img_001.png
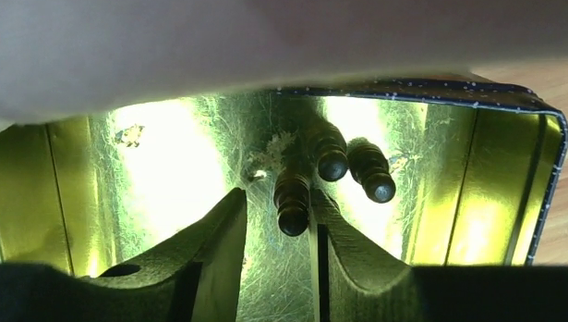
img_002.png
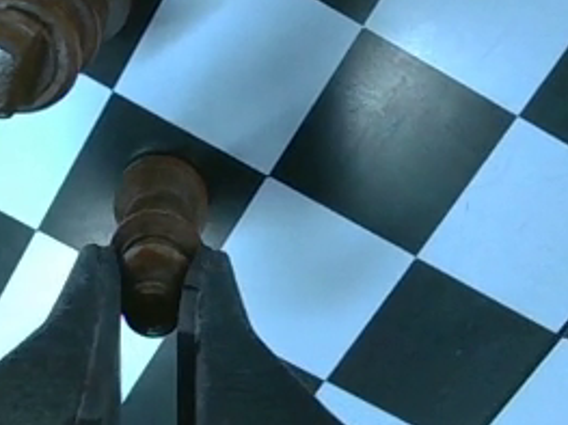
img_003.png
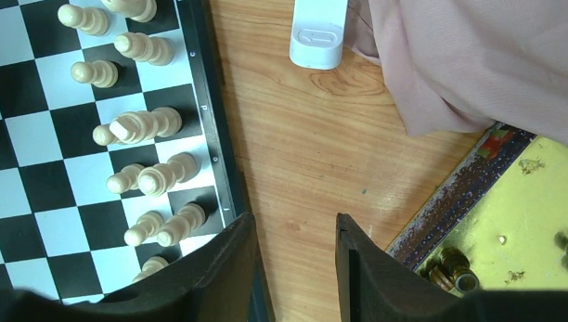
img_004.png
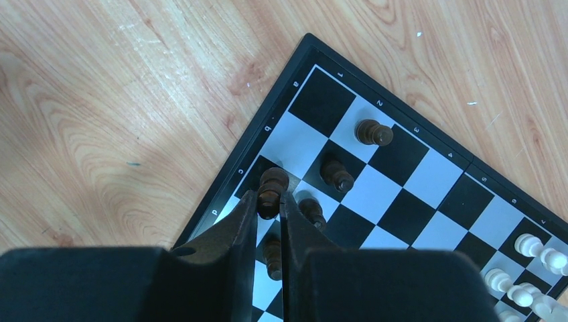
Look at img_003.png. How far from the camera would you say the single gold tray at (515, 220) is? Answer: 241 mm
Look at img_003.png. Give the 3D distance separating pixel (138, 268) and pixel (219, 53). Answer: 150 mm
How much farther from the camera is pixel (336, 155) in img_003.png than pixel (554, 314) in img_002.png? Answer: 74 mm
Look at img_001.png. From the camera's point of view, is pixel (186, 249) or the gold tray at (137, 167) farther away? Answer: the gold tray at (137, 167)
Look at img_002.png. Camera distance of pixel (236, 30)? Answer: 157 mm
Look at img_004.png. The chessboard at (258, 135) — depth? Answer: 178 mm
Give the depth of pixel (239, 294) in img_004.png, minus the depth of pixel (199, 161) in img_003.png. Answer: -173 mm
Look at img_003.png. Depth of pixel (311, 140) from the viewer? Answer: 255 mm
